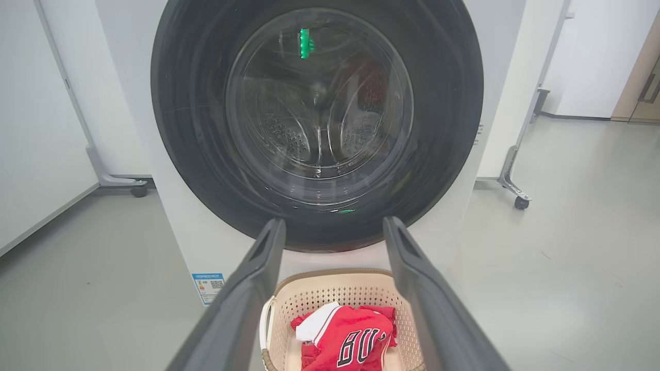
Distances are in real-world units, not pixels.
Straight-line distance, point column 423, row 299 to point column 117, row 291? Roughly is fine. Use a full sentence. The Euclidean distance from point column 423, row 299 to point column 117, row 291 measures 33 inches.
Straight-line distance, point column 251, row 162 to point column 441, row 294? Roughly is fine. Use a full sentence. The Euclidean distance from point column 251, row 162 to point column 441, row 294 measures 16 inches.
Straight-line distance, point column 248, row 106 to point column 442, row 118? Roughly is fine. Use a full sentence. The Euclidean distance from point column 248, row 106 to point column 442, row 118 measures 12 inches.
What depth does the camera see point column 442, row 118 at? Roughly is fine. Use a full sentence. The range from the camera to point column 442, row 118 is 14 inches.
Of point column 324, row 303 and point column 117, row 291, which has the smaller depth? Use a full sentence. The nearer to the camera, of point column 324, row 303 and point column 117, row 291, is point column 324, row 303.
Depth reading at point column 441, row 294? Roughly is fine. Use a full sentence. The camera sees point column 441, row 294 at a depth of 3 inches.
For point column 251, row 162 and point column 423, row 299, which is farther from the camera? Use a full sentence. Of point column 251, row 162 and point column 423, row 299, the more distant from the viewpoint is point column 251, row 162.
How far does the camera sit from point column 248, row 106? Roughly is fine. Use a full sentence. Seen from the camera, point column 248, row 106 lies at a depth of 16 inches.
